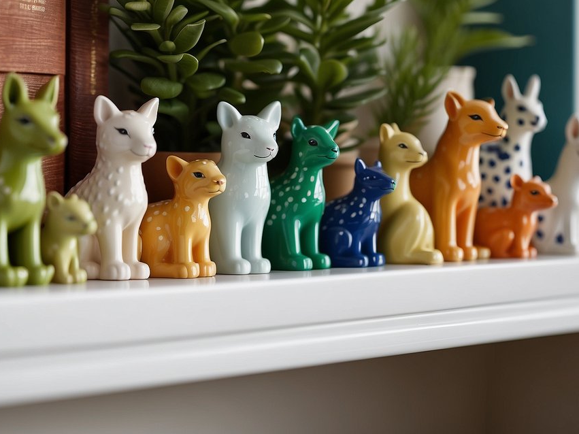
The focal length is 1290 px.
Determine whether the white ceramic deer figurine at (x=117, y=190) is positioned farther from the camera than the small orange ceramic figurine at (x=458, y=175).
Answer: No.
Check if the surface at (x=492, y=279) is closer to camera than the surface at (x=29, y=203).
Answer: No.
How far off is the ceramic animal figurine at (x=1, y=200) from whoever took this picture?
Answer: Approximately 22.5 inches.
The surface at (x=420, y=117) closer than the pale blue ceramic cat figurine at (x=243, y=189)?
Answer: No.
